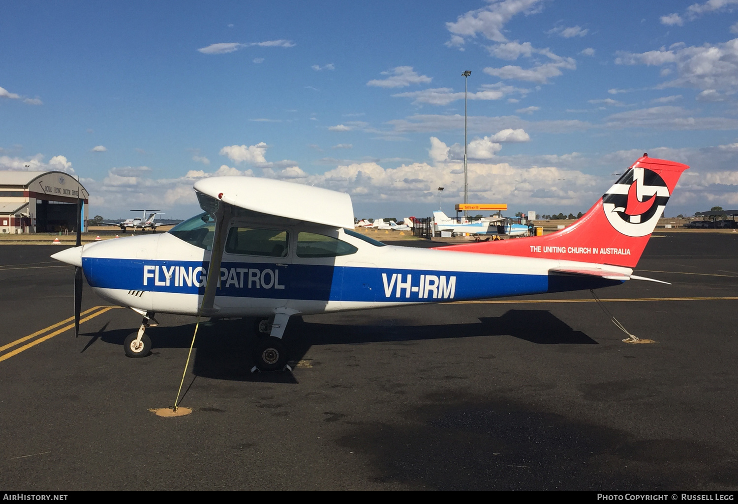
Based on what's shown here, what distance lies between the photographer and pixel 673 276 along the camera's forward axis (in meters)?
18.8

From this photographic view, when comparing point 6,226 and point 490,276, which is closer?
point 490,276

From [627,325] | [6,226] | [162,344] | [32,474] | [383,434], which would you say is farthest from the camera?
[6,226]

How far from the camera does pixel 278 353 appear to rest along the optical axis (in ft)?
22.4

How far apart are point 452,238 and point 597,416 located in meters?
55.4

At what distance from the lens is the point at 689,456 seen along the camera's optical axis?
4.36 metres

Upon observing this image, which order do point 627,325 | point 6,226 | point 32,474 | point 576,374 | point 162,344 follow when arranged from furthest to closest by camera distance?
1. point 6,226
2. point 627,325
3. point 162,344
4. point 576,374
5. point 32,474

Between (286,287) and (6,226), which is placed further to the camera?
(6,226)

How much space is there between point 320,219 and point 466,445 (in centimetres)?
257

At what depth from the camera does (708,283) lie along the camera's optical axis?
16656mm

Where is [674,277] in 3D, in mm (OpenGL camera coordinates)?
(10530, -891, -18297)

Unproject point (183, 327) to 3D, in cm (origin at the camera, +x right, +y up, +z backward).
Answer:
(-345, -141, -987)

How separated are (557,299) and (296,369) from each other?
29.5 feet

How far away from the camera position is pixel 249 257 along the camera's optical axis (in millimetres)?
7297

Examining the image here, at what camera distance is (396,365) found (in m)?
7.32

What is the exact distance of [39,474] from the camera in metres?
3.96

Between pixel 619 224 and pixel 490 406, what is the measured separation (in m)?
4.56

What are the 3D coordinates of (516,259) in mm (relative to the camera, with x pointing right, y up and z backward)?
(2296, -111, -8266)

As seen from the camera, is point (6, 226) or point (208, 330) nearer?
point (208, 330)

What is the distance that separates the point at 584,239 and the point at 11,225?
71.2m

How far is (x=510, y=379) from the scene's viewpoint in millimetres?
6609

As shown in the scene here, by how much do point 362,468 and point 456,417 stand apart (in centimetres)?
148

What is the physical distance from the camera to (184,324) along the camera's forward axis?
33.6ft
